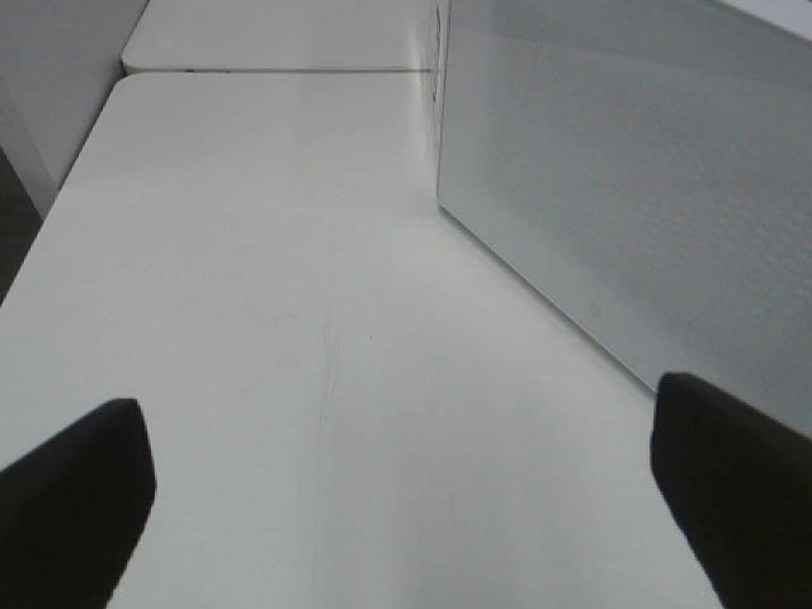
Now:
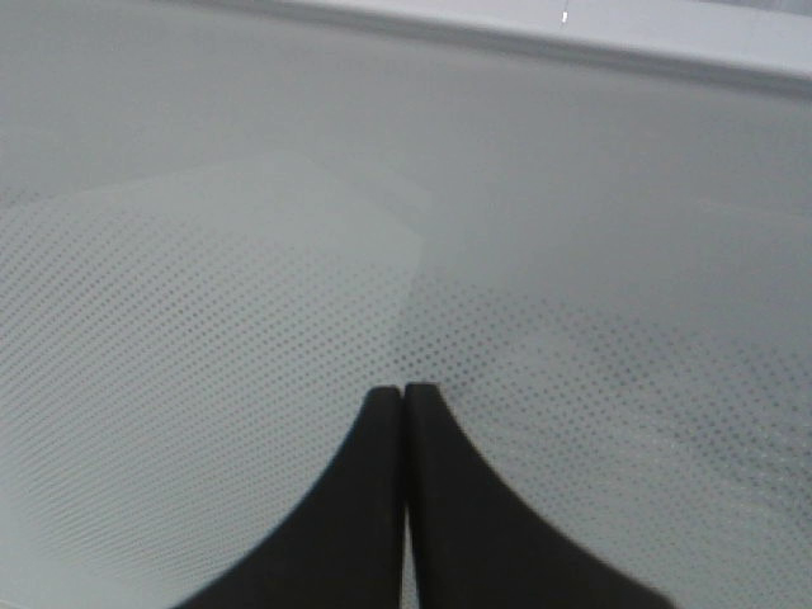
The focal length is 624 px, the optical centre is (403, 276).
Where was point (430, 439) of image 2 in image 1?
on the gripper
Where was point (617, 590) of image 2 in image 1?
on the gripper
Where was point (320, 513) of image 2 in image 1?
on the gripper
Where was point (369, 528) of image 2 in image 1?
on the gripper
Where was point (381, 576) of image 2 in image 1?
on the gripper
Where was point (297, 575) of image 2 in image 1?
on the gripper
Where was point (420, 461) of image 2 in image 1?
on the gripper
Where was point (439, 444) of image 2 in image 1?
on the gripper
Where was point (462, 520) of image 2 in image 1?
on the gripper
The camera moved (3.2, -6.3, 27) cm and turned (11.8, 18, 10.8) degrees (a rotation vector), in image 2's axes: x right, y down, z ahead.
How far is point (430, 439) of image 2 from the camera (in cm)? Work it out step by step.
Same point in image 1: it moves with the camera, so can't triangulate
Estimated depth ≈ 9.5 cm
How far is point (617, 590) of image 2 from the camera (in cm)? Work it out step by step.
Same point in image 1: it moves with the camera, so can't triangulate
Estimated depth ≈ 5.9 cm
